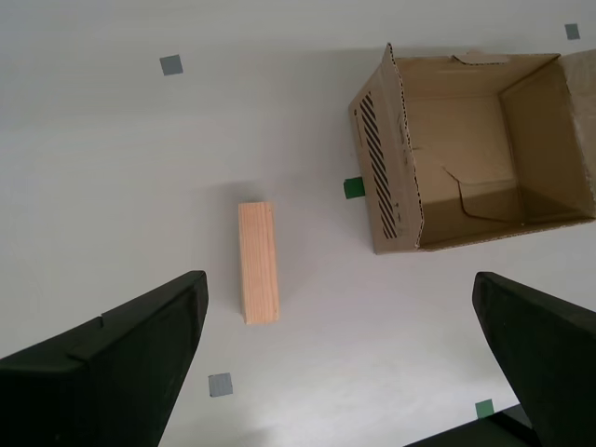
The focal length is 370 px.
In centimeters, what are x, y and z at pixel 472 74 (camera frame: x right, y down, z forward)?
(20.5, -18.6, 44.2)

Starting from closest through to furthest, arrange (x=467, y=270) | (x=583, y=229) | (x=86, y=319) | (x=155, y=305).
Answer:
(x=155, y=305) → (x=86, y=319) → (x=467, y=270) → (x=583, y=229)

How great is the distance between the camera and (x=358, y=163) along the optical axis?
47.7 centimetres

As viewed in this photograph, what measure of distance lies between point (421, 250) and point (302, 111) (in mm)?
231

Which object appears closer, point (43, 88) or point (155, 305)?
point (155, 305)

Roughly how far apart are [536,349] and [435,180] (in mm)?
441

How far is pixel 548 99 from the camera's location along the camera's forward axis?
1.495 ft

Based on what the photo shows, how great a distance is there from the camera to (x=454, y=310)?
19.12 inches

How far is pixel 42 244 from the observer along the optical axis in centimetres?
39.4

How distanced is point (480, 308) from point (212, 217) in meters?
0.367

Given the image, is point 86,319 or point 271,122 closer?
point 86,319

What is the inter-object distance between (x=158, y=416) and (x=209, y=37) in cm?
47.3

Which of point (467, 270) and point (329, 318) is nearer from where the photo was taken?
point (329, 318)

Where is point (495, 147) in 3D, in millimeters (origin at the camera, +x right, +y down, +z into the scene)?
(274, -113, 518)

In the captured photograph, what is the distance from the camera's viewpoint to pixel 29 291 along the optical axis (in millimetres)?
386

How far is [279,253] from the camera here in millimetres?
446

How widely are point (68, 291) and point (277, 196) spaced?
0.252 m

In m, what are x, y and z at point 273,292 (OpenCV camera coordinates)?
(-0.031, 0.068, 0.382)

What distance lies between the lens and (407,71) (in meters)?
0.412

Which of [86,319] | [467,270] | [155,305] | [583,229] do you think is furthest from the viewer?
[583,229]

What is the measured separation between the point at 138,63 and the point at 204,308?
1.401 ft

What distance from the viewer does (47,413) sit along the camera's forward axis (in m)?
0.050

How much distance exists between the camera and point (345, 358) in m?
0.450
